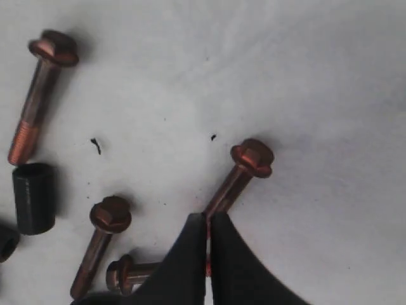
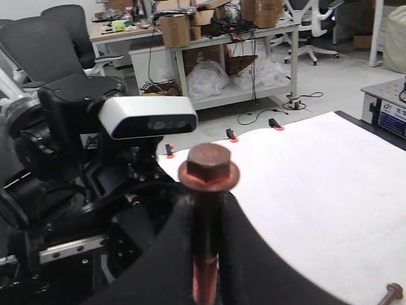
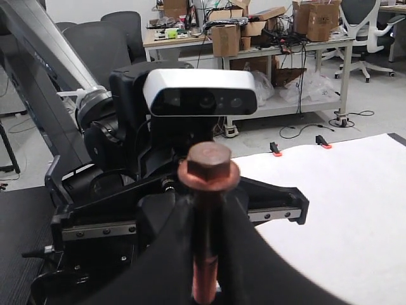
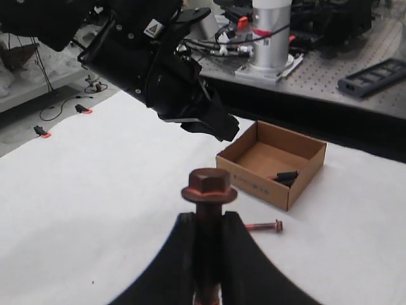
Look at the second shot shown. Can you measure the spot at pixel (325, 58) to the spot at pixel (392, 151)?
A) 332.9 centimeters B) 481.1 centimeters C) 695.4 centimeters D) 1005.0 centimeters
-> A)
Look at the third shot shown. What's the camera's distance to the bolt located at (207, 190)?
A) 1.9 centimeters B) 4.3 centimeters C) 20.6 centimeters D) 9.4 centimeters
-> D)
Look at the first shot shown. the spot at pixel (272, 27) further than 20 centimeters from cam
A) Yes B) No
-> B)
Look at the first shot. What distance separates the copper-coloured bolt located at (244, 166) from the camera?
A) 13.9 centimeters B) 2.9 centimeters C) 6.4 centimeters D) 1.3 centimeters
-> A)
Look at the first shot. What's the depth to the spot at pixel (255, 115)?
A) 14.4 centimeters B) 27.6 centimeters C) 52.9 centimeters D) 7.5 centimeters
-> A)
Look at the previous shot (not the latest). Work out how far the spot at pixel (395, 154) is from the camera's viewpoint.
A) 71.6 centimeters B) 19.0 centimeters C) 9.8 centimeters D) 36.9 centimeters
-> A)
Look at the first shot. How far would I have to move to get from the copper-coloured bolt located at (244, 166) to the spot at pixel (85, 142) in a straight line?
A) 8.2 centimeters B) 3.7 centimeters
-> A)
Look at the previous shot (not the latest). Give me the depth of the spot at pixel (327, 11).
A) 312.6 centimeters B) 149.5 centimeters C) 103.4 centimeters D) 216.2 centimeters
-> D)
